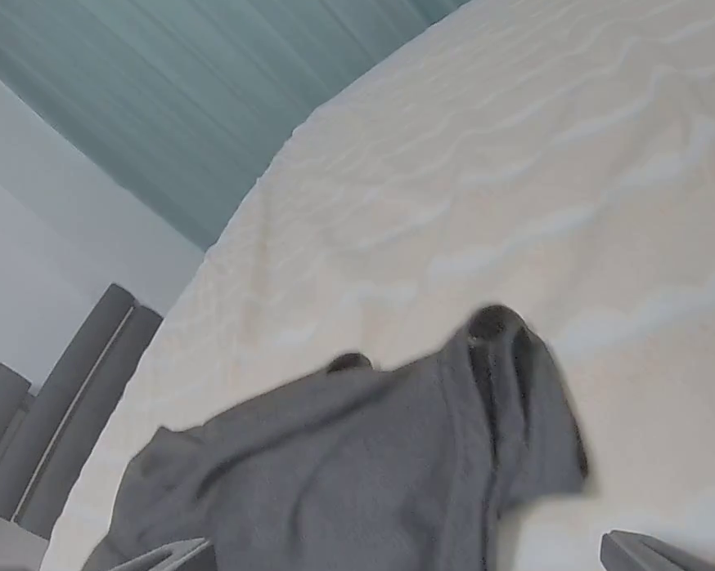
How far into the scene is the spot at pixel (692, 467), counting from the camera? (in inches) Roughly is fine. The spot at pixel (692, 467) sits about 4 inches away.
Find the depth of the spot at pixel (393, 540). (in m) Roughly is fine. It's about 0.13 meters away.
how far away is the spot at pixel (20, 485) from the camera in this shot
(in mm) The camera is 1399 millimeters from the spot at pixel (20, 485).
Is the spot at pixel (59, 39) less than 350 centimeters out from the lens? Yes
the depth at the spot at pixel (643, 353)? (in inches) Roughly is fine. It's 5 inches away.
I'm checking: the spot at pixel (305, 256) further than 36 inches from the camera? No
